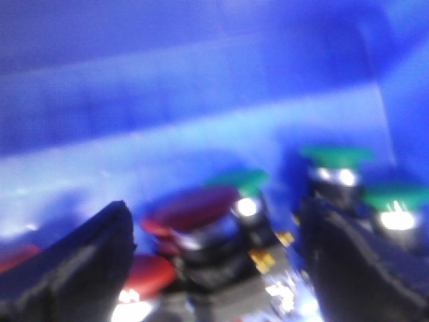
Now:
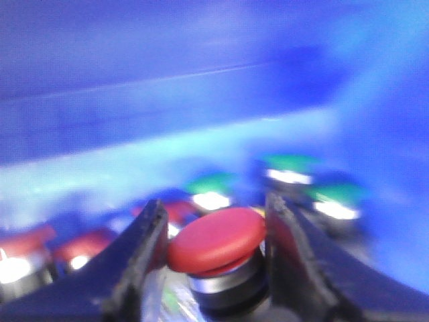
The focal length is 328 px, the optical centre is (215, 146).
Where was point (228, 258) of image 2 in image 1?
moved
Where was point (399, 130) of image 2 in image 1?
out of view
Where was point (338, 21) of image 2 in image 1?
out of view
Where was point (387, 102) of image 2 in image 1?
out of view
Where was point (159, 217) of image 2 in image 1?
on the gripper
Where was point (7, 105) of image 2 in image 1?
out of view
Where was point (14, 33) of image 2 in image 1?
out of view
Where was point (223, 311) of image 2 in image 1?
on the gripper
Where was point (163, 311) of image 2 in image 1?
out of view
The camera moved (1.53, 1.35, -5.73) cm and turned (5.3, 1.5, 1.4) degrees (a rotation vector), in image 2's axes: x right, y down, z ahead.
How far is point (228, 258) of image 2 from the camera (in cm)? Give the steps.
In image 1: it moved, so can't triangulate
Depth ~ 8.4 cm
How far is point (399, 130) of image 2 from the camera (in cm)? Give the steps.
In image 1: out of view, so can't triangulate
Depth ~ 18.4 cm
